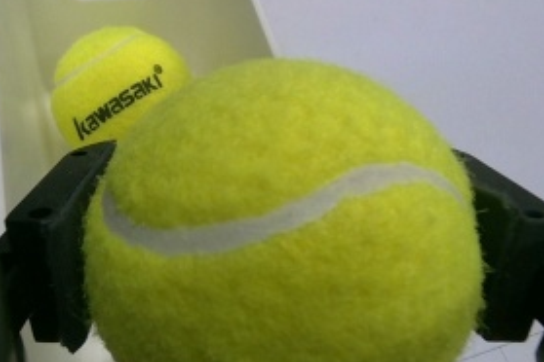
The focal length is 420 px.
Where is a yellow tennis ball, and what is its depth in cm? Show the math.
Location: (116, 80)
Endpoints: (56, 121), (160, 39)
Apparent size = sqrt((160 - 56)^2 + (121 - 39)^2) = 132 px
Real size: about 5.9 cm
Distance from the camera = focal length * real size / apparent size = 420 * 5.9 / 132 = 18.8 cm
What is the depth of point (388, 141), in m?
0.062
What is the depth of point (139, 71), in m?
0.176
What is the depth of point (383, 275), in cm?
5.7
